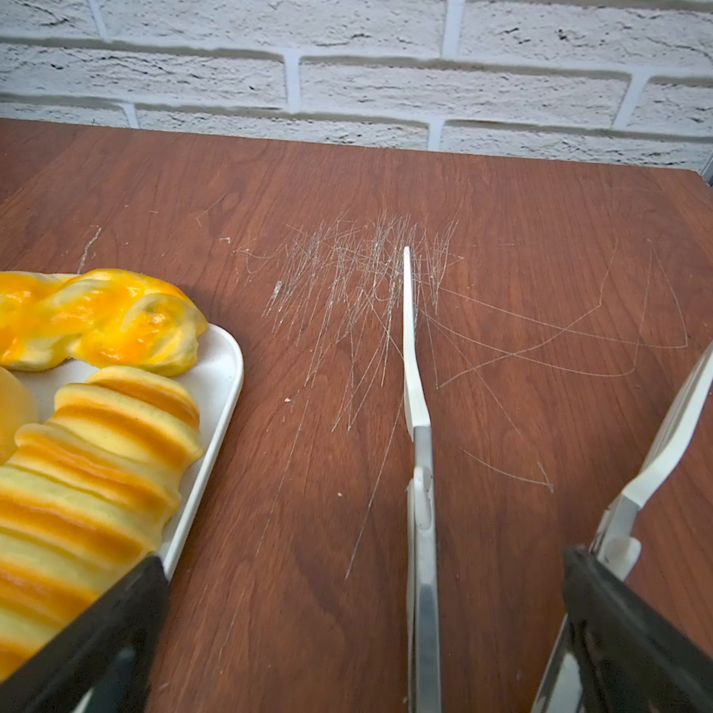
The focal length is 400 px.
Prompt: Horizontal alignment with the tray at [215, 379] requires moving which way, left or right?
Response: left

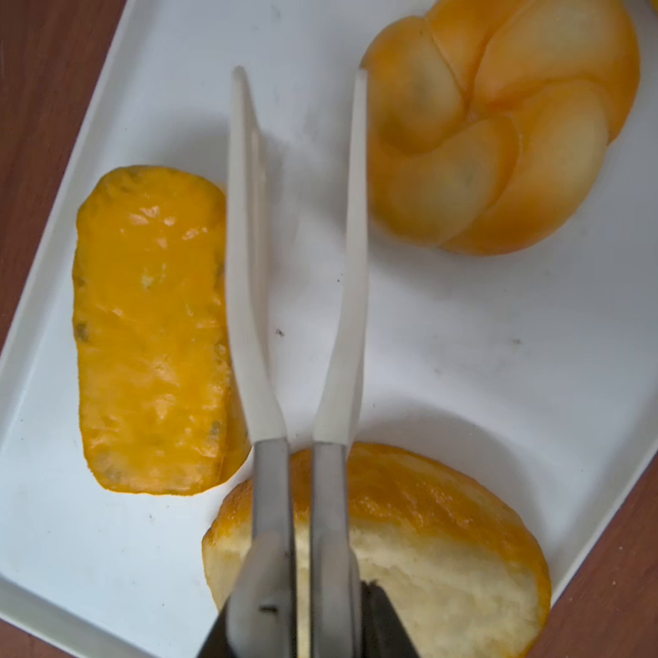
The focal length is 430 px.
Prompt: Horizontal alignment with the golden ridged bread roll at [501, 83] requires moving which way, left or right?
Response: right

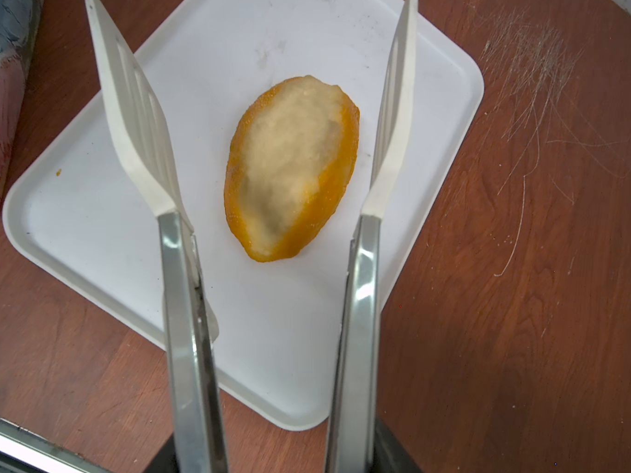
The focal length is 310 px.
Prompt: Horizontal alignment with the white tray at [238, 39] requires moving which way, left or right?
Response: left

